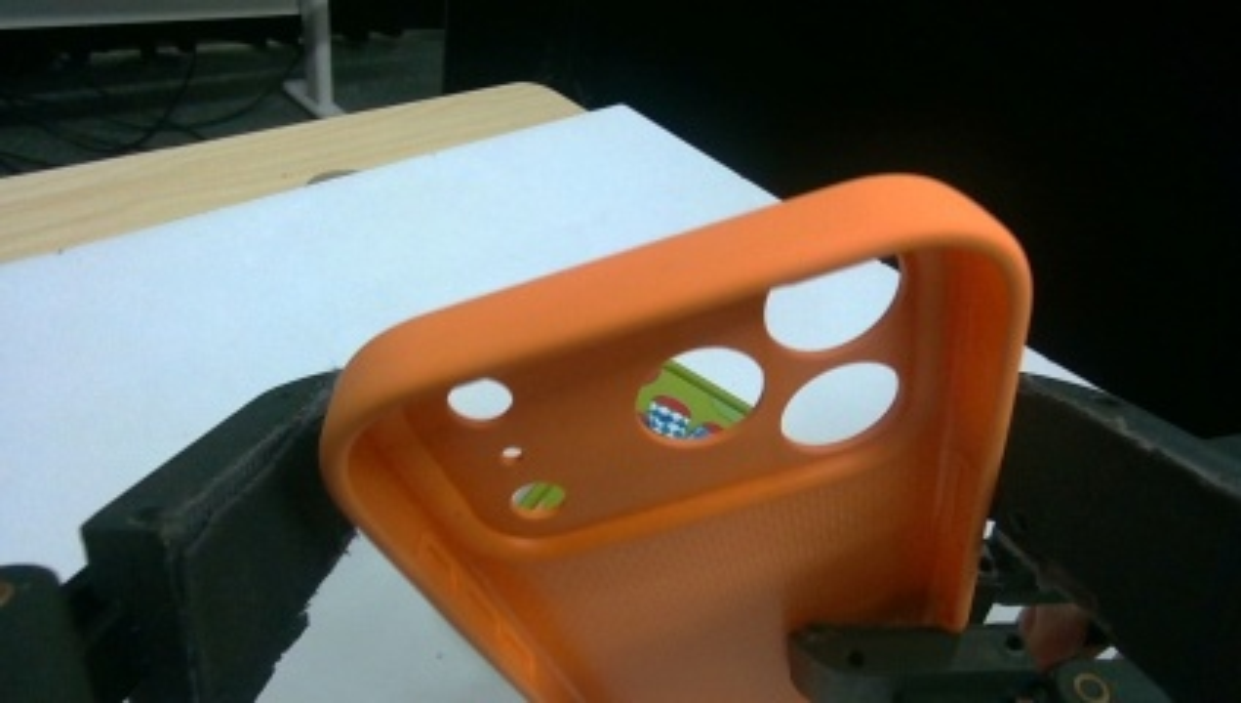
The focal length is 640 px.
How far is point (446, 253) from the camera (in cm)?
34.0
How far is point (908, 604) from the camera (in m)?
0.118
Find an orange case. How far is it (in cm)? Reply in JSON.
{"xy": [739, 534], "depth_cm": 9.8}
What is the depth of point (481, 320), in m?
0.060
